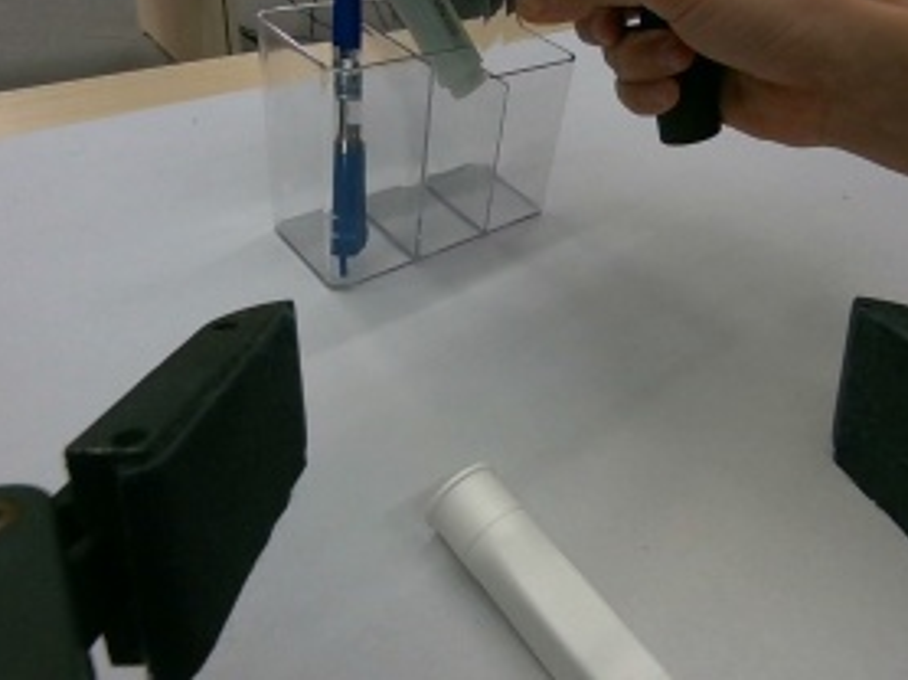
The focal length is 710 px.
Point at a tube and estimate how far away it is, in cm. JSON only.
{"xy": [534, 573], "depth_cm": 19.5}
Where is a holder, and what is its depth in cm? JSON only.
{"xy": [478, 142], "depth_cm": 30.8}
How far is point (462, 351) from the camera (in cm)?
28.8
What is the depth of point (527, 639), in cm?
19.3
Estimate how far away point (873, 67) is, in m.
0.22
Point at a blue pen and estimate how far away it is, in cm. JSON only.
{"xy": [347, 106], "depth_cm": 25.2}
